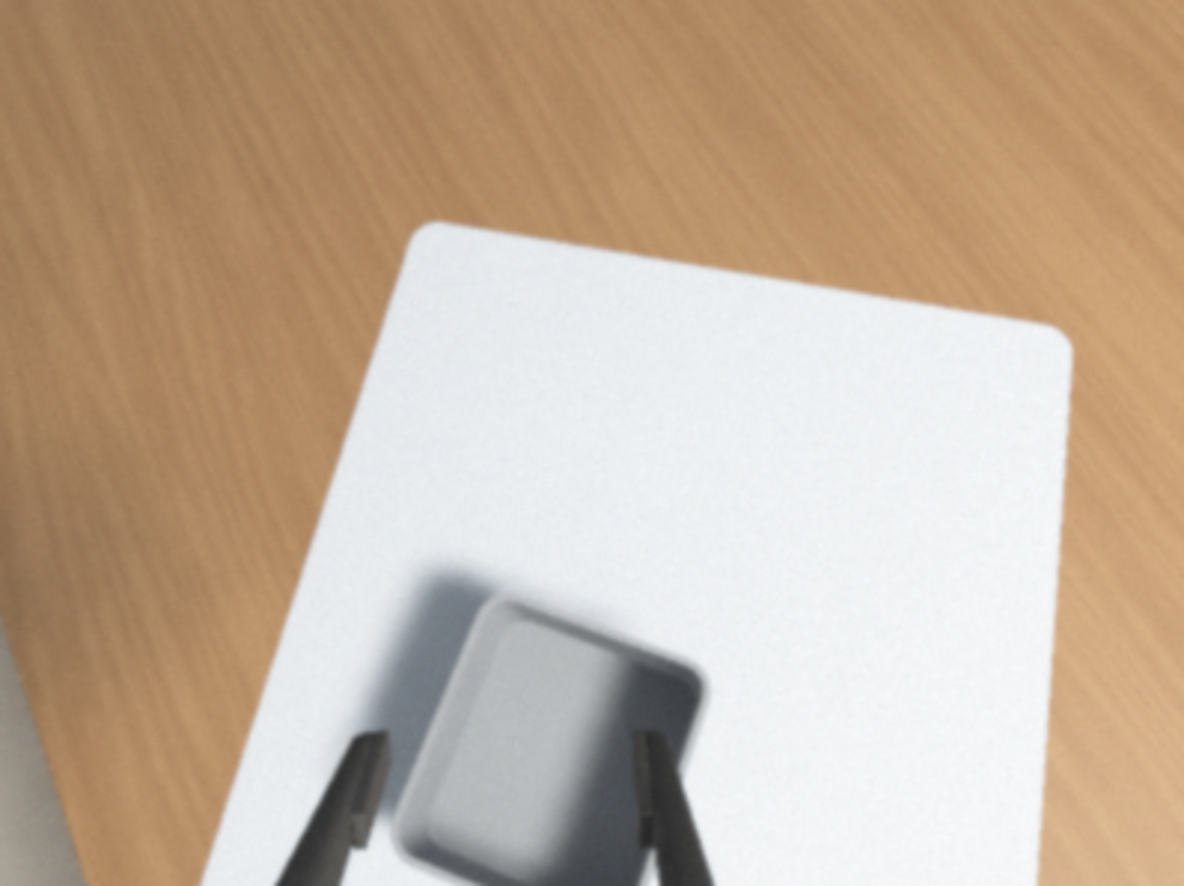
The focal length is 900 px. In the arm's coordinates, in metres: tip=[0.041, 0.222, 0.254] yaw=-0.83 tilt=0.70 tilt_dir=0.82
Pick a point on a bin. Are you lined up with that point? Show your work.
Bin: pixel (545, 768)
Spot straight below the gripper: (588, 761)
Gap right in the image ≈ -0.018 m
Gap up in the image ≈ -0.002 m
Image right, in the arm's axes = (cos(yaw), sin(yaw)) = (cos(-0.83), sin(-0.83)) = (0.675, -0.738)
Image up, in the arm's axes = (-sin(yaw), cos(yaw)) = (0.738, 0.675)
Move = gap right × image right + gap up × image up = -0.018 × (0.675, -0.738) + (-0.002) × (0.738, 0.675) = (-0.014, 0.012) m
Goal = tip + move = (0.041, 0.222) + (-0.014, 0.012) = (0.027, 0.234) m
Length of the move = √((-0.014)² + 0.012²) = 0.018 m
Lined up (within 0.02 m)? 0.018 < 0.02, so yes
